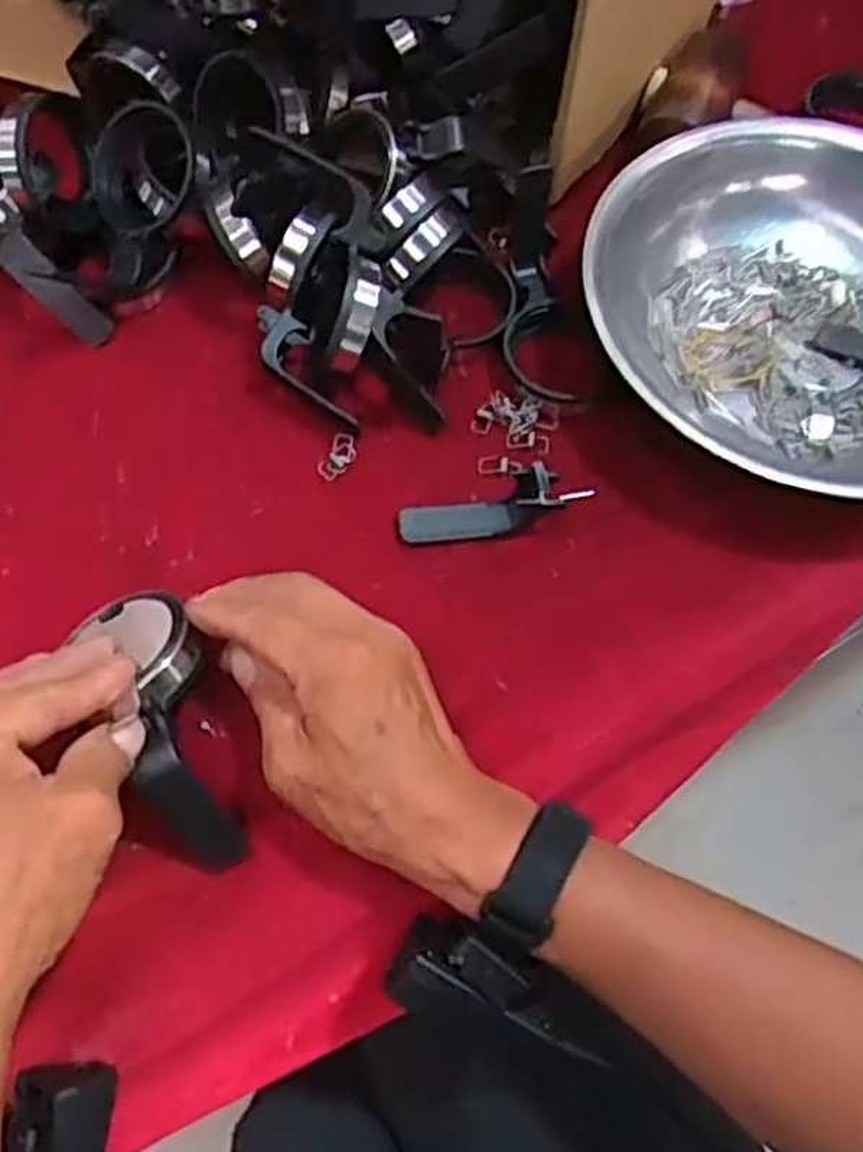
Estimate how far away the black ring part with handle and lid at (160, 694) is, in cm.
38.7
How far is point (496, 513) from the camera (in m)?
0.44
